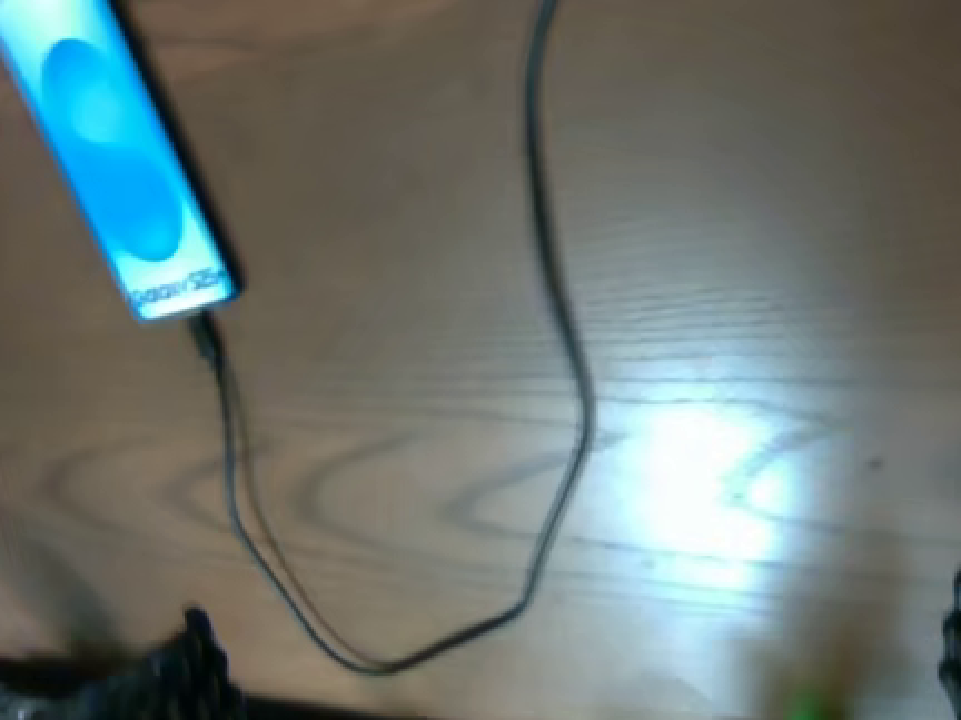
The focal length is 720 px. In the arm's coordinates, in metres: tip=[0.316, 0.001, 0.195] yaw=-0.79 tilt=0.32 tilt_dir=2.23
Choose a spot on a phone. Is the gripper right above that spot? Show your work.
Phone: pixel (63, 43)
Going straight down, the gripper lands at: (733, 294)
Gap right in the picture: about -0.298 m
Gap up in the picture: about 0.093 m
Picture right, in the arm's axes = (cos(yaw), sin(yaw)) = (cos(-0.79), sin(-0.79)) = (0.704, -0.710)
Picture up, in the arm's axes = (-sin(yaw), cos(yaw)) = (0.710, 0.704)
Move = gap right * picture right + gap up * picture up = -0.298 * (0.704, -0.710) + 0.093 * (0.710, 0.704) = (-0.144, 0.277) m
Target = tip + move = (0.316, 0.001) + (-0.144, 0.277) = (0.172, 0.278) m
Distance to move = sqrt((-0.144)^2 + 0.277^2) = 0.312 m
Lined up (within 0.02 m)? 0.312 >= 0.02, so no
